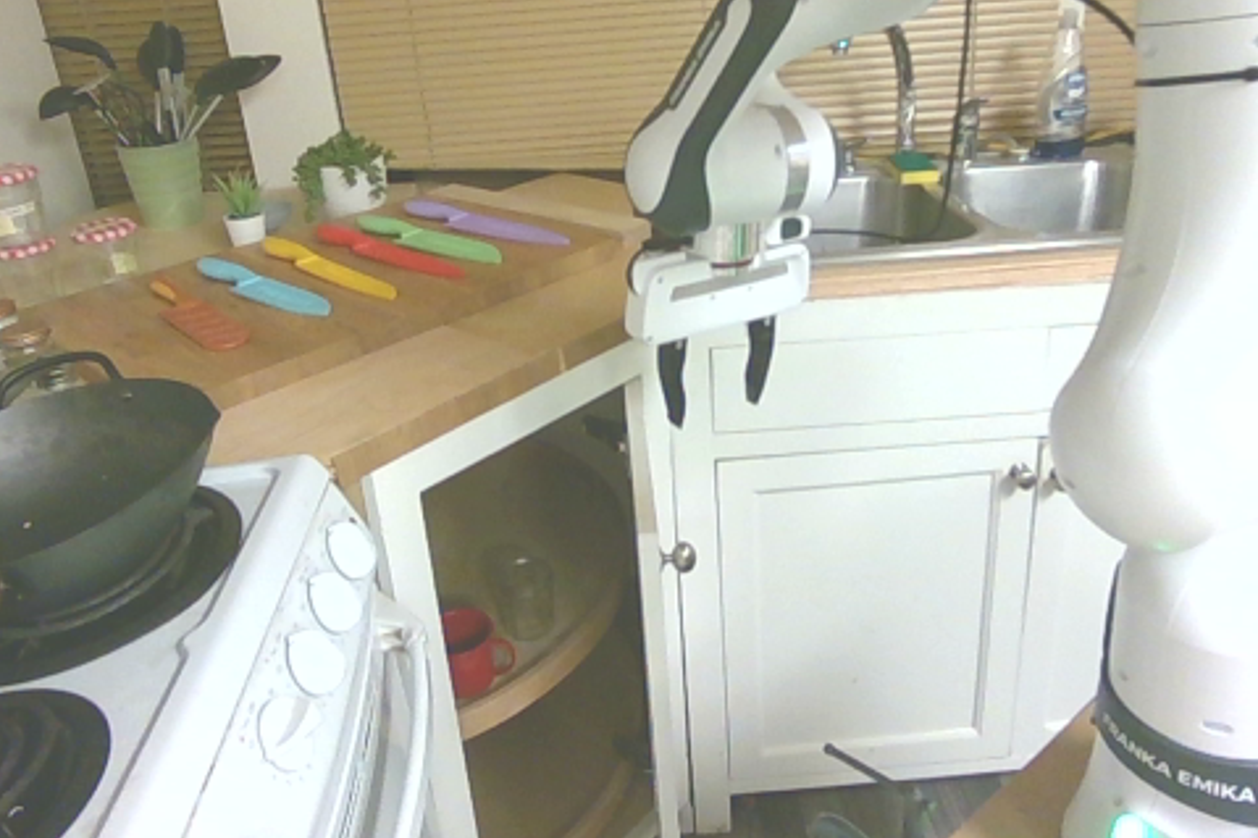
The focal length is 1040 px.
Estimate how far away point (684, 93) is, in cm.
76.5
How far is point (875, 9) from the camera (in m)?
0.674
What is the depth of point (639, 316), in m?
0.944
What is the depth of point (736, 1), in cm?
70.8
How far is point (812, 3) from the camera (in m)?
0.673
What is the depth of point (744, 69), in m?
0.712
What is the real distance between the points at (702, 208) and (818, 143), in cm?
11.2
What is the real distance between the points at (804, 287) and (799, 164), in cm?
23.0
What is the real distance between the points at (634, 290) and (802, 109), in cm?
22.2
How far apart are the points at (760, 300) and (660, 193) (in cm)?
24.6
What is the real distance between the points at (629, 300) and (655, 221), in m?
0.145
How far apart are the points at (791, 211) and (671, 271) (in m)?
0.135
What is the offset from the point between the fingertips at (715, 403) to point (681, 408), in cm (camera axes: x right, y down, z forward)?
-3.6, 0.2, -3.8
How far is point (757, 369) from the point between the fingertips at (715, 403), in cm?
5.4
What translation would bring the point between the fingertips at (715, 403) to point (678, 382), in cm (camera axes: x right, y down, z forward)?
-4.0, -2.4, -5.1
